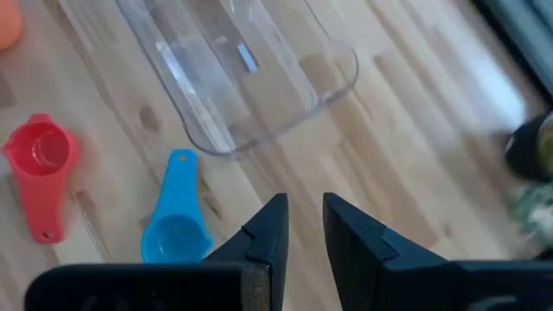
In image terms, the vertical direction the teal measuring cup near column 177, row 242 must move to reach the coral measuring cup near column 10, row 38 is up.
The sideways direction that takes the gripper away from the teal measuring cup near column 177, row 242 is right.
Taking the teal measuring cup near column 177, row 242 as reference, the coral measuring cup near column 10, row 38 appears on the left side in the photo.
